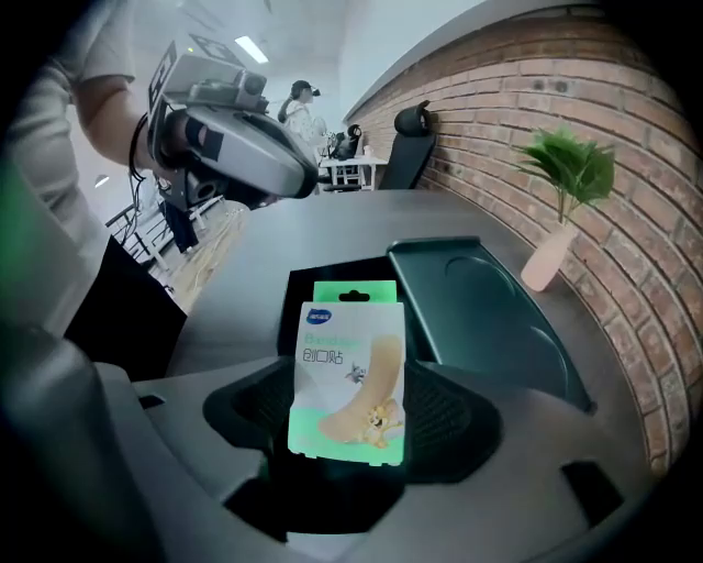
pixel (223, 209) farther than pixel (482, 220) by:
1862 millimetres.
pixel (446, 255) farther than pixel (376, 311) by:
89 millimetres.
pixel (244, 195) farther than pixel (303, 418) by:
48 millimetres.
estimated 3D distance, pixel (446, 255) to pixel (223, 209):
3331 millimetres.
